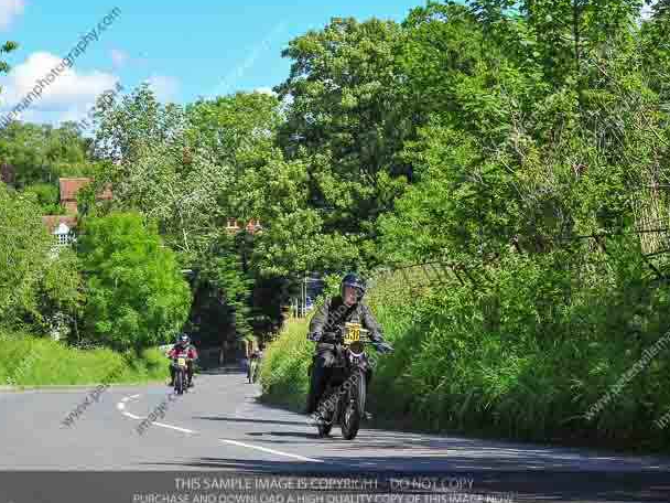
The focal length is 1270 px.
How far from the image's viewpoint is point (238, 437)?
17.1 meters

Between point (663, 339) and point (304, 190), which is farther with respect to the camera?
point (304, 190)

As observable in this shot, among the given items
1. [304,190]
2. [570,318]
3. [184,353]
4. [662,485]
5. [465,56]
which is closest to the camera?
[662,485]

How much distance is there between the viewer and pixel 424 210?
2959 cm

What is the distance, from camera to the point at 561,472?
36.8 feet

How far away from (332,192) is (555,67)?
119 ft

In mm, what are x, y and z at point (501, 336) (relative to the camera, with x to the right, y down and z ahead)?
(2500, 1279, 19091)

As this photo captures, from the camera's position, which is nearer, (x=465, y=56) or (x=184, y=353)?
(x=184, y=353)

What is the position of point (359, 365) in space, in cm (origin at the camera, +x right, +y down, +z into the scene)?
(32, 146, 1626)

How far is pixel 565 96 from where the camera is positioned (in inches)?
831

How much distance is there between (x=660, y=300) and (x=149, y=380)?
200 ft

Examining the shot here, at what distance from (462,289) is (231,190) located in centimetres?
4414

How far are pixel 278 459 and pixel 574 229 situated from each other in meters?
8.37

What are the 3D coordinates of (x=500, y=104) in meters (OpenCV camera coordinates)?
(2.91, -2.58, 22.36)

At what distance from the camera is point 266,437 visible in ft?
55.9

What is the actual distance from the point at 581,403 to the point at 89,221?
61912 millimetres

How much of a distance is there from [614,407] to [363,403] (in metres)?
3.28

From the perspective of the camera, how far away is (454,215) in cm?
2153

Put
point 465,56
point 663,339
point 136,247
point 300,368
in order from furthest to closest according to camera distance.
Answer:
1. point 136,247
2. point 465,56
3. point 300,368
4. point 663,339

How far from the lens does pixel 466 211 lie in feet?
69.6

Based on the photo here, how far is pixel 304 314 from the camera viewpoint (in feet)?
122

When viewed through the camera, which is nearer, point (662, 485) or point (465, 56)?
point (662, 485)

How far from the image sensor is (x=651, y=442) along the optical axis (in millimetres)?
14267
